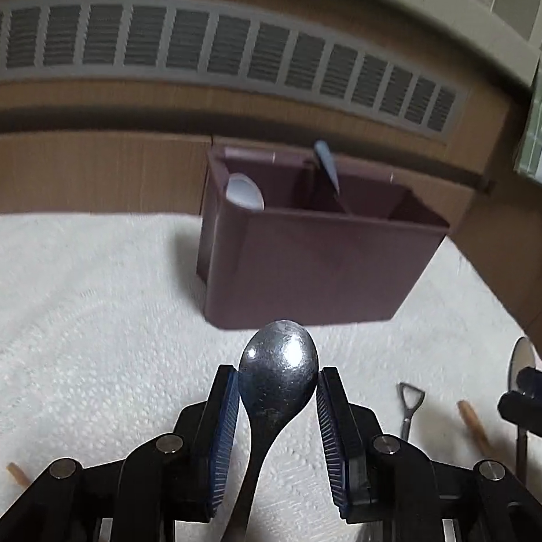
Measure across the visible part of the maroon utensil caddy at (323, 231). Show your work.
Physical size ≈ 12.0 cm
Edges: (320, 324), (325, 172)
Size in pixels = √((325 − 320)² + (324 − 172)²) = 152 px
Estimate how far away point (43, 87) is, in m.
0.224
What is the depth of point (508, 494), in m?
0.054
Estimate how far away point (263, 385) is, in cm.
12.4
